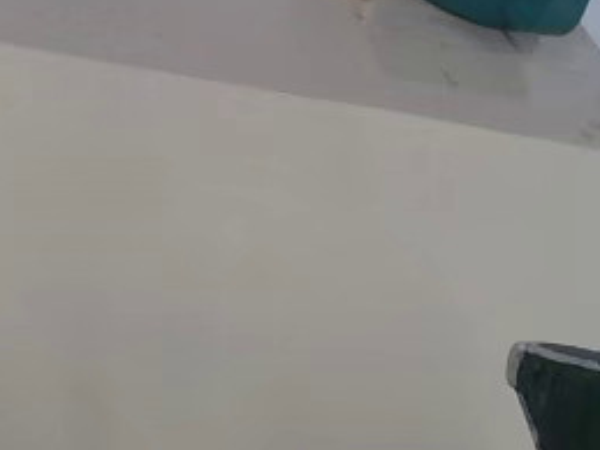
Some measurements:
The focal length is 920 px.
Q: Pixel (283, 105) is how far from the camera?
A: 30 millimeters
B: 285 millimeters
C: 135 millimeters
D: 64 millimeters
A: B: 285 millimeters
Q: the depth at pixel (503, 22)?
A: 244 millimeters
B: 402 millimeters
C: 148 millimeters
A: B: 402 millimeters
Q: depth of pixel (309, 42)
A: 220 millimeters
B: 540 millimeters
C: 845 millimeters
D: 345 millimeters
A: D: 345 millimeters
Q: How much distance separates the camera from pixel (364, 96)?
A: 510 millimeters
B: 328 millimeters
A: B: 328 millimeters
